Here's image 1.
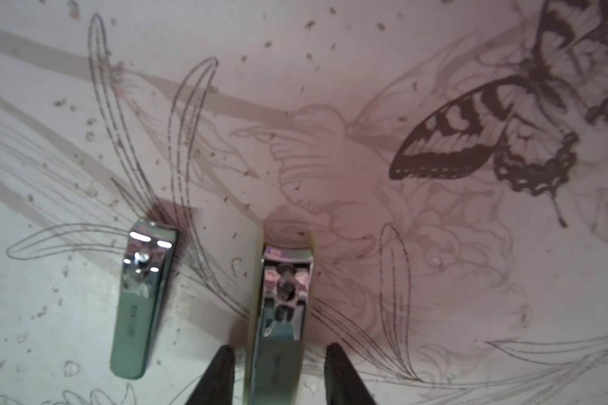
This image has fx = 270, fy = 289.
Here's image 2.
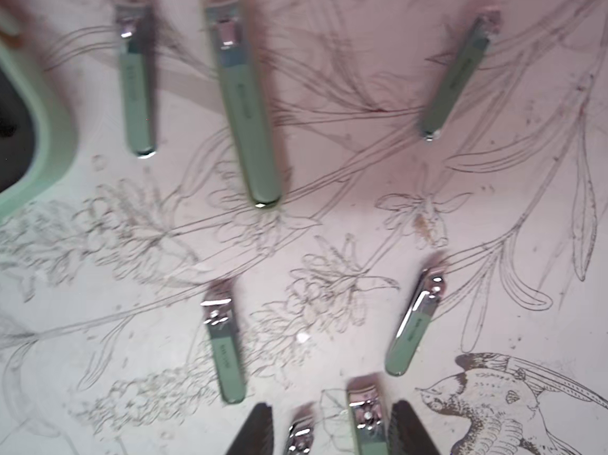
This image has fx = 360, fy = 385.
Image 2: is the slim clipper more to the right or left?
Right.
